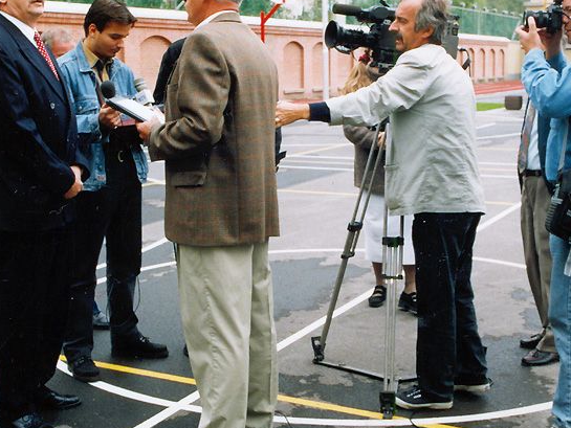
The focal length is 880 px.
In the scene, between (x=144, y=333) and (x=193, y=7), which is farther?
(x=144, y=333)

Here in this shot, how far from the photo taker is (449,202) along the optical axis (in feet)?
14.2

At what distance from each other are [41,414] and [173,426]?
2.28ft

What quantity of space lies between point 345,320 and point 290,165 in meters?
9.82

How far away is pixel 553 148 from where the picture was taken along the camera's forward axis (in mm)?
4069

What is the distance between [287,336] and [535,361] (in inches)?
62.4

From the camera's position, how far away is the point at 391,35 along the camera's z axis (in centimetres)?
459

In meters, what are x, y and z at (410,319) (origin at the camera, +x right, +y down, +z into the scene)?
(0.87, 0.74, 6.21)

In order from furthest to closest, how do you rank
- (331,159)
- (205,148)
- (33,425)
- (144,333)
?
(331,159)
(144,333)
(33,425)
(205,148)

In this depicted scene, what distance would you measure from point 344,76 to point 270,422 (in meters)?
38.6

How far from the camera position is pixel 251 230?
12.2 ft

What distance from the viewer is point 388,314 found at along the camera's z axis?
4.38m

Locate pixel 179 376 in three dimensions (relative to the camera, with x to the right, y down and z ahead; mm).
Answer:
(-607, 930, 5043)

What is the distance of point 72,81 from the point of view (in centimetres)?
495

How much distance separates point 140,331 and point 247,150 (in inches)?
103

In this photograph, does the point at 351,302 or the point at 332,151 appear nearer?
the point at 351,302

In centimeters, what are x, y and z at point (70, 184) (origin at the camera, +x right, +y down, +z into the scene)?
(-100, -14, 405)

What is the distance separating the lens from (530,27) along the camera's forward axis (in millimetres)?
4180

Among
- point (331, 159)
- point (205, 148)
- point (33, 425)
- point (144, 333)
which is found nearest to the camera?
point (205, 148)

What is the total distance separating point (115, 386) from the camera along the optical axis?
4.88 meters

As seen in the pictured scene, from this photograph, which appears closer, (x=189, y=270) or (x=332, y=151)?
(x=189, y=270)

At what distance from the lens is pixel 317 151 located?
18466 millimetres

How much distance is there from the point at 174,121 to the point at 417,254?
4.96 ft
